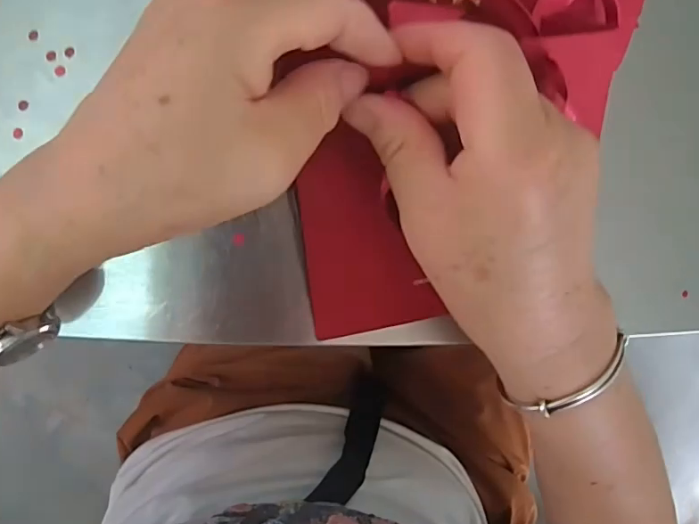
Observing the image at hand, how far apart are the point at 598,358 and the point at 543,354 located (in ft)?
0.098

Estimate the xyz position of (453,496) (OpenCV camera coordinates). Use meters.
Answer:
(0.079, 0.173, 0.374)

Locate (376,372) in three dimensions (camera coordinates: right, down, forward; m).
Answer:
(0.024, 0.098, 0.480)

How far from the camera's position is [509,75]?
0.492 ft

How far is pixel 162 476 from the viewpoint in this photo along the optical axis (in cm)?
35.2

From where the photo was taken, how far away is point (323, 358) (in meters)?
0.430

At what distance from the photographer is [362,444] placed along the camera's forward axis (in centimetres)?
36.5

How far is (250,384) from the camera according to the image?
1.283 feet

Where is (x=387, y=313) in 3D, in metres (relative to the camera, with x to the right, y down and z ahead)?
(0.018, 0.025, 0.258)

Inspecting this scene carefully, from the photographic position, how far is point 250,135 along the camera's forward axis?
0.471 feet

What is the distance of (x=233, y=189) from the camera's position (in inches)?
5.82

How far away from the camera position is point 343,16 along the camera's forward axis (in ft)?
0.492

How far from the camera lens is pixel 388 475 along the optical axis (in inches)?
13.91

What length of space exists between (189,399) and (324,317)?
18.5 cm
